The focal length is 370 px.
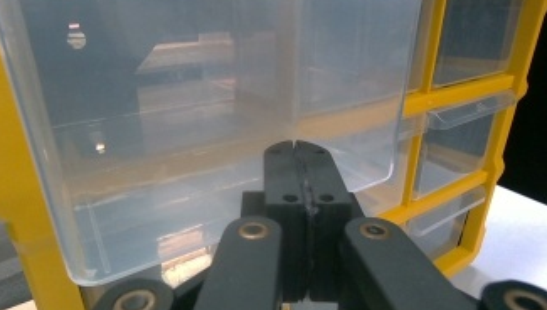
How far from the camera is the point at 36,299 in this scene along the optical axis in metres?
0.149

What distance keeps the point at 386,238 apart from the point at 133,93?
0.080 metres

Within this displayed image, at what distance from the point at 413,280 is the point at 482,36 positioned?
28.6 cm

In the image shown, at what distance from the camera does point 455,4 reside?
250mm

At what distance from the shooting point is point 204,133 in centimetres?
13.8

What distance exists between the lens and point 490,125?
351mm

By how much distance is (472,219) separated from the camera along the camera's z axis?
15.57 inches

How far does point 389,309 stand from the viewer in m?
0.057

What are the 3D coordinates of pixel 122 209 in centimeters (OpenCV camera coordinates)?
(-5.1, 1.8, 12.1)

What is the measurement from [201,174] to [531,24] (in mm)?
313

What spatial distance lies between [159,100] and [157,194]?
0.119 feet

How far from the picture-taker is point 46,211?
134 mm

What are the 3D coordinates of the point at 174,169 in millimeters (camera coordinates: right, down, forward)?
(-37, 5, 133)

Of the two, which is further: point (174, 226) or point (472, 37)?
point (472, 37)

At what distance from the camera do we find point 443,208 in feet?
1.108

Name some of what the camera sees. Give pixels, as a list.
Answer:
- clear drawer (196, 91)

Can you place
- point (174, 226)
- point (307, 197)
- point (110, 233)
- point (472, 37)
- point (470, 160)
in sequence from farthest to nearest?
point (470, 160) → point (472, 37) → point (174, 226) → point (110, 233) → point (307, 197)

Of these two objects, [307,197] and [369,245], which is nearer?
[369,245]
